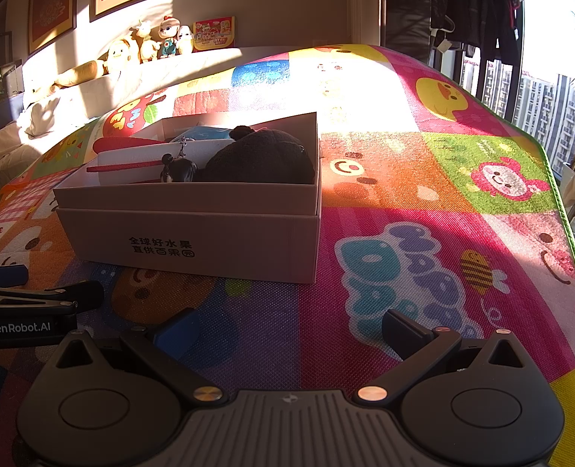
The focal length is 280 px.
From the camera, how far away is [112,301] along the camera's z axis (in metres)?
0.159

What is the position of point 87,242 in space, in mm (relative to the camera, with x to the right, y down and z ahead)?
(-154, 5, 175)

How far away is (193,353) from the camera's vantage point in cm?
13.3

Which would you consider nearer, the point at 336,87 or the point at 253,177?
the point at 253,177

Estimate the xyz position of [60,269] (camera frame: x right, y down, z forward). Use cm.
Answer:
(-19.7, 2.8, 18.2)

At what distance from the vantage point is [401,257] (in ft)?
0.639

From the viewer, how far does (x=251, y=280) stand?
0.177 m

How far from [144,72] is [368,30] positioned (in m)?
1.206

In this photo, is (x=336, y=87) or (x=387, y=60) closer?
(x=336, y=87)

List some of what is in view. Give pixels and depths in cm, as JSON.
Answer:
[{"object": "tan cardboard box", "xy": [211, 236], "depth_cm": 15.8}, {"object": "black plush", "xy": [264, 157], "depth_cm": 17.4}, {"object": "play mat", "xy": [435, 217], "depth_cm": 23.9}, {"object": "white foam roll", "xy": [136, 157], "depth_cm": 18.2}, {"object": "small black-haired doll keychain", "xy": [178, 170], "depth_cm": 18.1}]

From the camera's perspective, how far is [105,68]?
4.264ft

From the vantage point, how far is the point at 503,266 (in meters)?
0.182

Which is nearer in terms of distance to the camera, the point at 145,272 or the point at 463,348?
the point at 463,348

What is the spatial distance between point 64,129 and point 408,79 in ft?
6.039

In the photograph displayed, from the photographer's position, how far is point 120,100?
1.319 meters

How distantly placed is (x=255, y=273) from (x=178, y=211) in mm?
61

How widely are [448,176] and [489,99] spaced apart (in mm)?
3180

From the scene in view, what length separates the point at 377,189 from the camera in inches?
10.92
